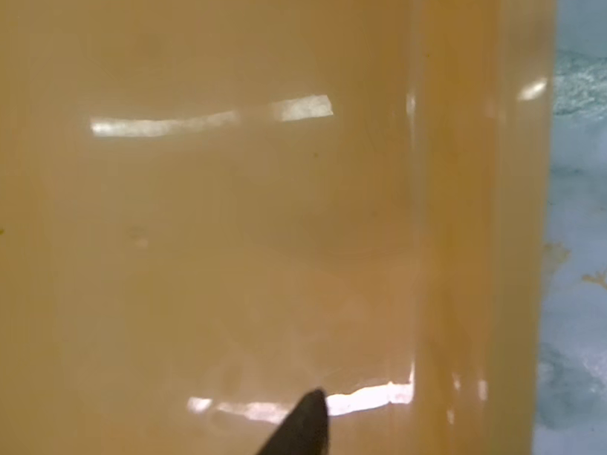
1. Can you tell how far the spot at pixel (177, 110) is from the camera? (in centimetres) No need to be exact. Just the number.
12
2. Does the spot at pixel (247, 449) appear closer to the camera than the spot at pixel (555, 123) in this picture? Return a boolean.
False
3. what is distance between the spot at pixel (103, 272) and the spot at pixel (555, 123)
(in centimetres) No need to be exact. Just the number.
11
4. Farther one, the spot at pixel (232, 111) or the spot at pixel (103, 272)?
spot at pixel (103, 272)
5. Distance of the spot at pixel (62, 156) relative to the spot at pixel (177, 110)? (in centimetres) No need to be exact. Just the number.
3
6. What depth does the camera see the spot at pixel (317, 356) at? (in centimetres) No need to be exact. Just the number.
14
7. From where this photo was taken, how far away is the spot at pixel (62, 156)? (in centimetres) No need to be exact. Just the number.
13
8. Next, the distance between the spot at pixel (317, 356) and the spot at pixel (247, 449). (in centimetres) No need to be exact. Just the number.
3
